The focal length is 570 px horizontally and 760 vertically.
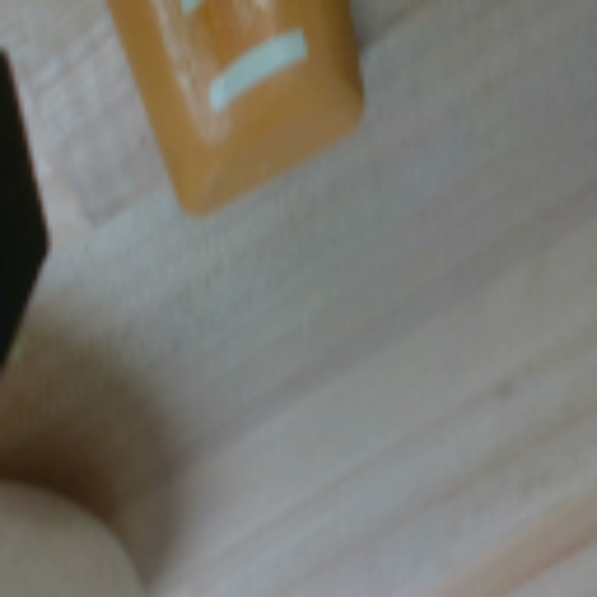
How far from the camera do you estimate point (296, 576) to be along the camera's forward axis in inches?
8.82

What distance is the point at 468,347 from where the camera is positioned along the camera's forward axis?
0.198 m

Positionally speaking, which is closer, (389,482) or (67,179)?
(67,179)

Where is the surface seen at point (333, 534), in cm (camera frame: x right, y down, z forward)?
(1.3, 6.7, 21.9)

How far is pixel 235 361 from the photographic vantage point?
17.7 cm

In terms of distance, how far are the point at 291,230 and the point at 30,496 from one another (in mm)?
98

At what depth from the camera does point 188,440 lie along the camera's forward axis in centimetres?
18.6

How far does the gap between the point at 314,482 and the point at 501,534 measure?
3.52 inches

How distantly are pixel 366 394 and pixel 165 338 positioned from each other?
6.9 centimetres

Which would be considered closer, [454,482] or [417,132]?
[417,132]

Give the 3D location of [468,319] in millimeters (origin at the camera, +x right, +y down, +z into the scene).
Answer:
(57, 6, 193)

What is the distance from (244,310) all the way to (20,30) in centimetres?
7.8

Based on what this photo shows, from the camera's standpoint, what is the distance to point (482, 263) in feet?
0.608

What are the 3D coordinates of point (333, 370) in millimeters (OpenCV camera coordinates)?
(11, 18, 188)

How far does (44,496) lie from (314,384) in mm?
87

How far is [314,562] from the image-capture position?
223mm

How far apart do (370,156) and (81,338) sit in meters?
0.090

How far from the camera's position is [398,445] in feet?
0.684

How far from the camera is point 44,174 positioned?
5.61 inches

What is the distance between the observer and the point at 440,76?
0.156m
